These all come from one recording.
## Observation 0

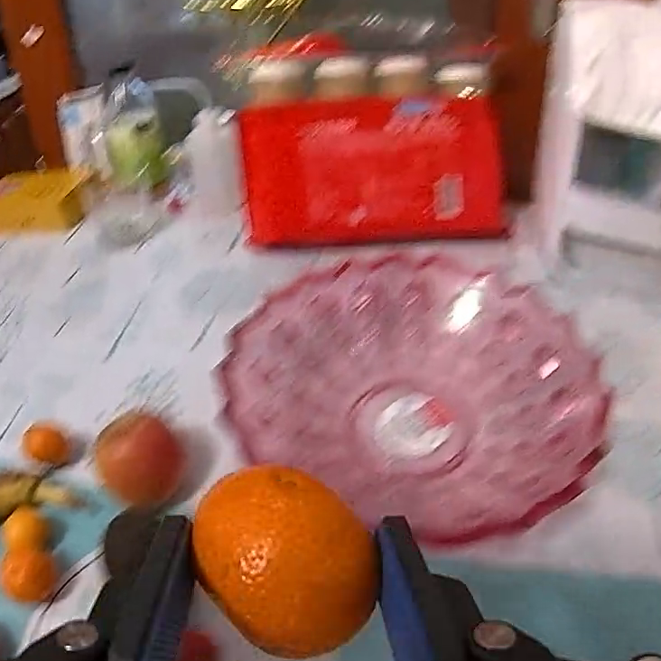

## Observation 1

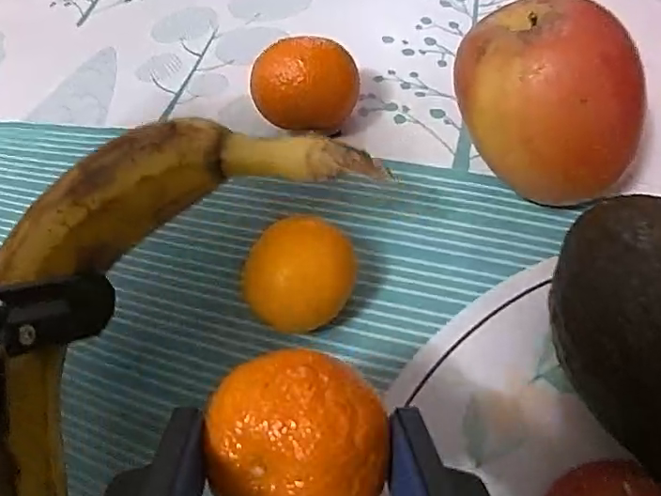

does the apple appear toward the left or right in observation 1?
Right
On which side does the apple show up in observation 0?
Left
